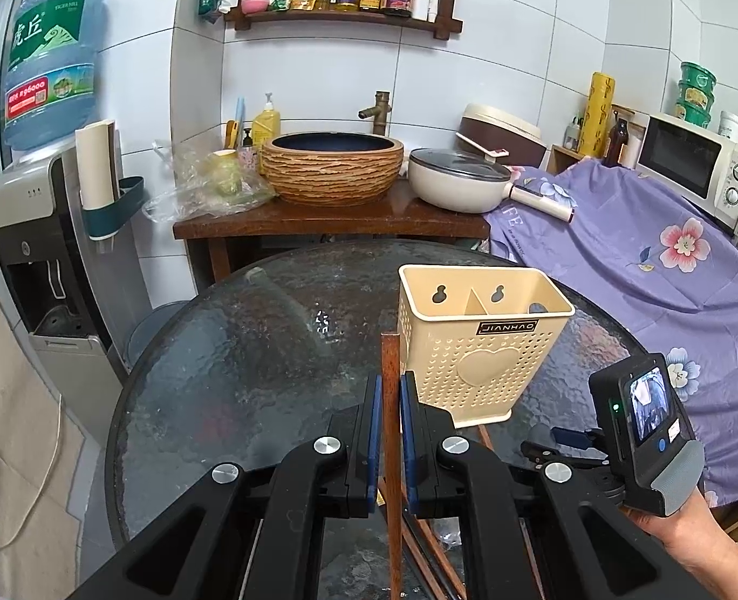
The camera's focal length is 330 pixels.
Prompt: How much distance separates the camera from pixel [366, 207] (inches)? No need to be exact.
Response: approx. 32 in

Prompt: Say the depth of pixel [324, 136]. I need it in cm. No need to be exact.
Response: approx. 95 cm

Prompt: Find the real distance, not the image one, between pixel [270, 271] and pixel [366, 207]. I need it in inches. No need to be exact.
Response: approx. 14 in

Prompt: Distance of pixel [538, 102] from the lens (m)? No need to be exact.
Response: approx. 1.01 m

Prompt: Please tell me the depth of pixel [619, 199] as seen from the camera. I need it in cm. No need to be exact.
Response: approx. 79 cm

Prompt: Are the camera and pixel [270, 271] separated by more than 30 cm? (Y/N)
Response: Y

